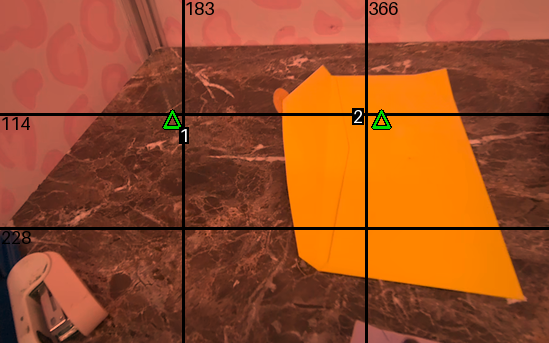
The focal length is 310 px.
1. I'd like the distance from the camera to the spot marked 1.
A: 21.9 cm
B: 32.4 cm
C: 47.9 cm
B
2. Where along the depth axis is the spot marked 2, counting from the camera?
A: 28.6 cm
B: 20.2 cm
A
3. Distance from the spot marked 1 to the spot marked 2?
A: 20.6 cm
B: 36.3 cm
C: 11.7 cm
A
